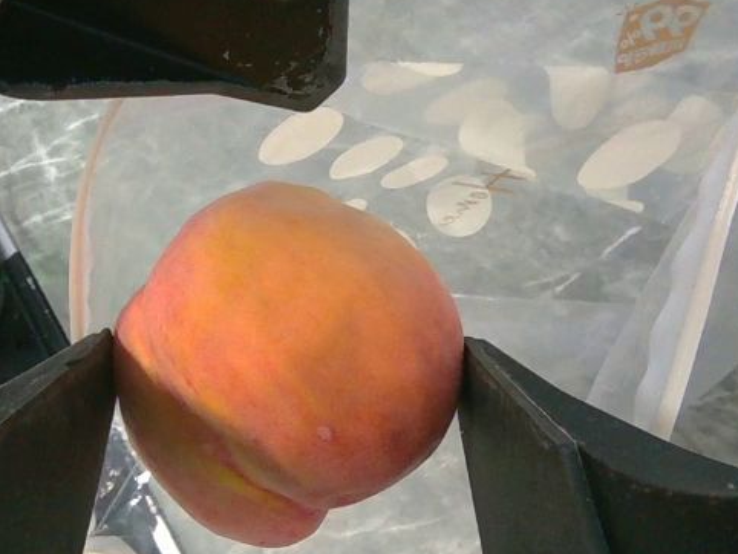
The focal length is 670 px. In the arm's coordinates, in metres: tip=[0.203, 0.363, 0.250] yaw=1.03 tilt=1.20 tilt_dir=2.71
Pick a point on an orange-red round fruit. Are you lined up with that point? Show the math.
Orange-red round fruit: at (293, 305)
Spot straight below the gripper: (290, 352)
Gap right in the image ≈ 0.011 m
Gap up in the image ≈ 0.002 m
Image right, in the arm's axes = (cos(yaw), sin(yaw)) = (cos(1.03), sin(1.03)) = (0.515, 0.857)
Image up, in the arm's axes = (-sin(yaw), cos(yaw)) = (-0.857, 0.515)
Move = gap right × image right + gap up × image up = 0.011 × (0.515, 0.857) + 0.002 × (-0.857, 0.515) = (0.004, 0.010) m
Goal = tip + move = (0.203, 0.363) + (0.004, 0.010) = (0.207, 0.373) m
Distance to move = √(0.004² + 0.010²) = 0.011 m
Lined up (within 0.02 m)? 0.011 < 0.02, so yes
